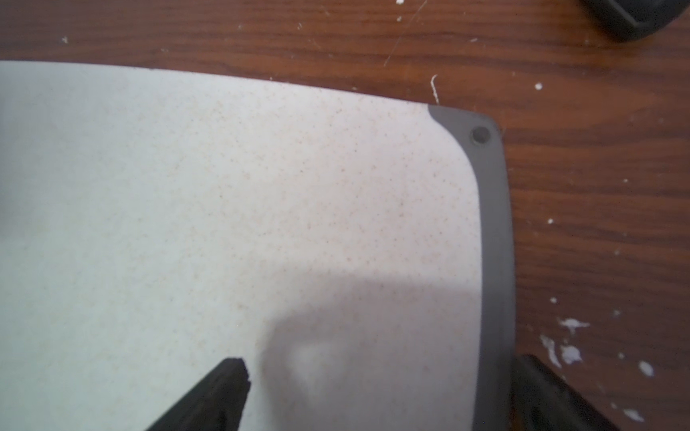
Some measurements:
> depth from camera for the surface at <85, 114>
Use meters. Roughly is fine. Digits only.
0.16
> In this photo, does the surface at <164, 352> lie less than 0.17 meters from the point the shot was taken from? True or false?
true
